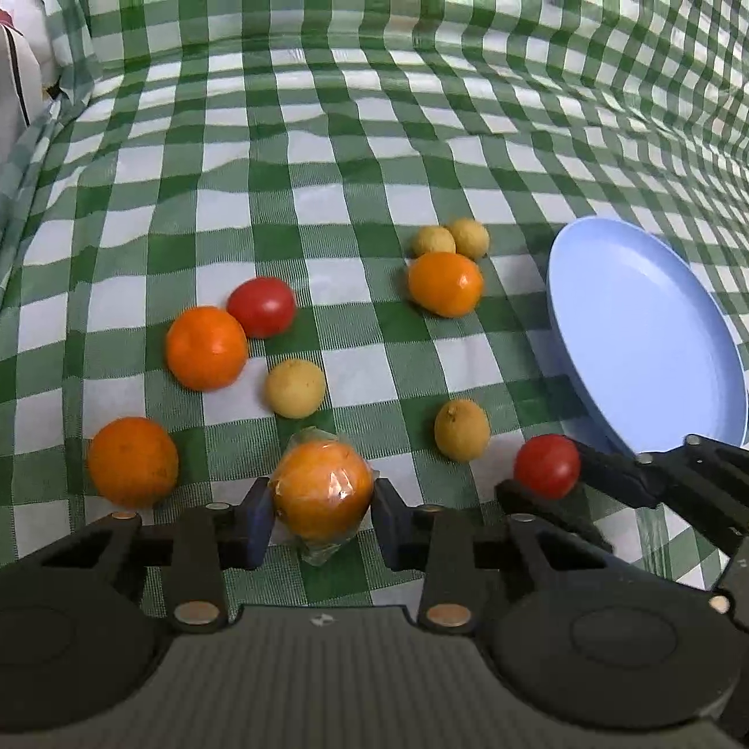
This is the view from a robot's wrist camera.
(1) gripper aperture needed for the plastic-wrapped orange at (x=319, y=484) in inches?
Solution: 1.3 inches
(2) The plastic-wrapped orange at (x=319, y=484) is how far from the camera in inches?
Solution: 5.4 inches
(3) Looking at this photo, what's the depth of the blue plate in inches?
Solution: 9.0 inches
